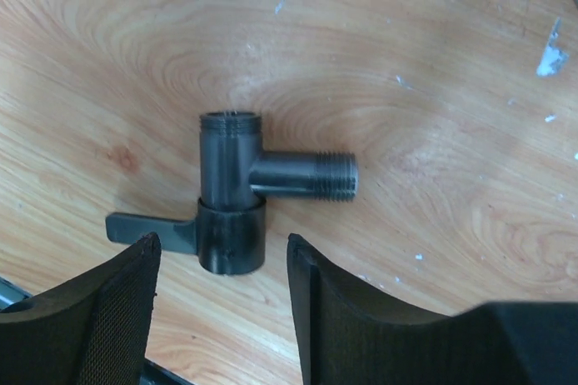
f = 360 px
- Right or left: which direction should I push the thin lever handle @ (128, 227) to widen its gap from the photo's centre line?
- Left
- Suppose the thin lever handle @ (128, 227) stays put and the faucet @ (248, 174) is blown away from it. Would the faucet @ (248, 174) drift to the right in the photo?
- Yes
